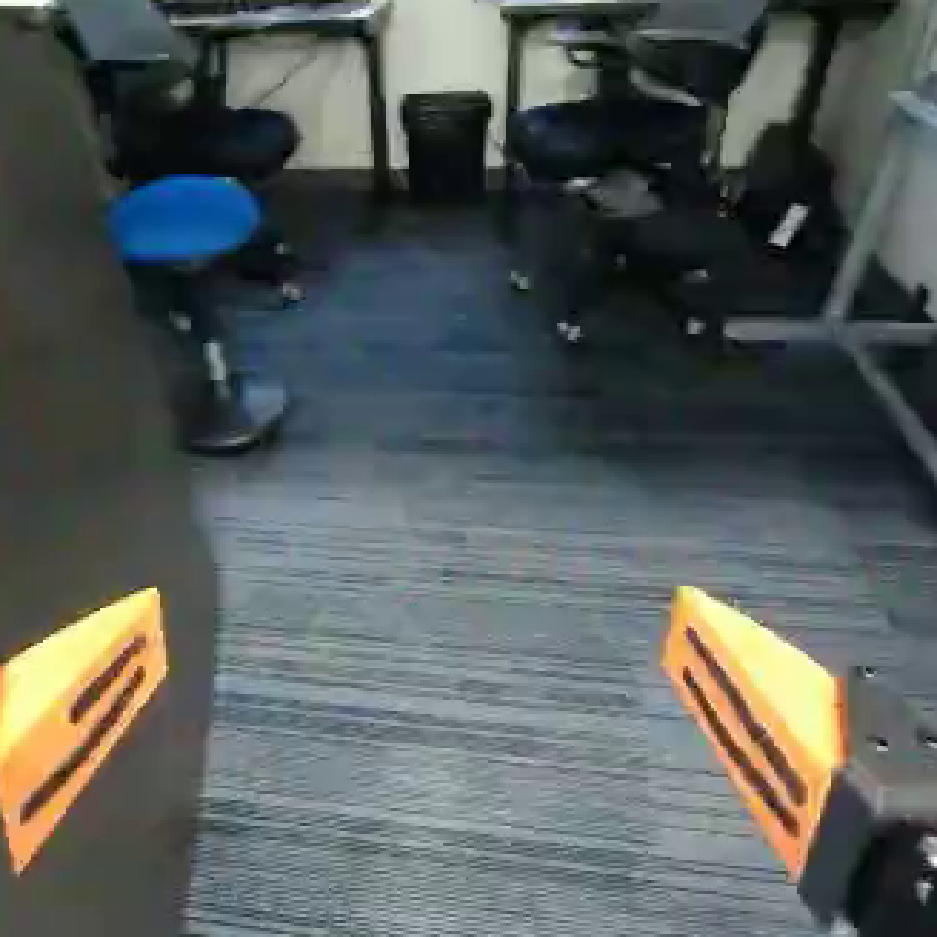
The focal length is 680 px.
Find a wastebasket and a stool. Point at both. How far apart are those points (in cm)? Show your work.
Wastebasket: pixel (447, 124), depth ≈ 273.2 cm
Stool: pixel (175, 227), depth ≈ 136.3 cm
Difference across the image ≈ 108.0 cm
Depth difference = 273.2 - 136.3 = 136.9 cm
Total distance = √(difference across the image² + depth difference²) = √(108.0² + 136.9²) = 174.4 cm
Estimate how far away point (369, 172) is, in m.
3.123
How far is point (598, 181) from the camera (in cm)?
185.1
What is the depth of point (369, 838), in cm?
97.9
